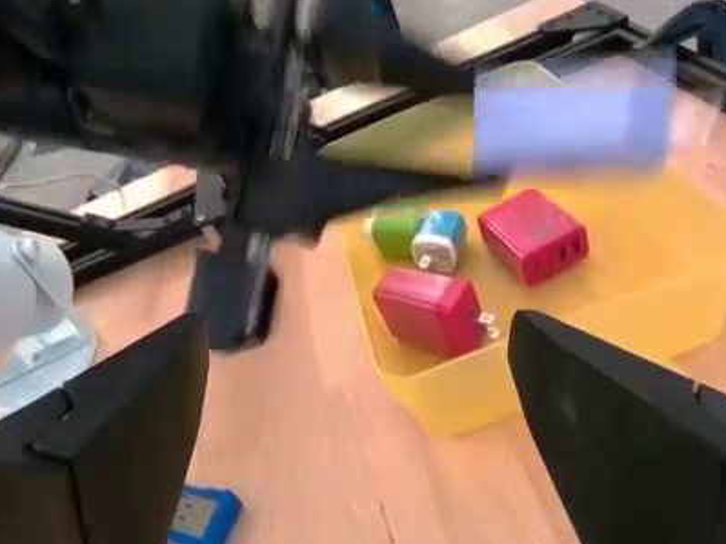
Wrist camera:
need to line the fingers up with the yellow tray located at (677, 304), which way, left or right? Tell me briefly.
=> That's right.
Quick check: fingertips to the yellow tray located at (677, 304), along the approach axis, how far? Tell me briefly.
=> Around 6.0 inches to go.
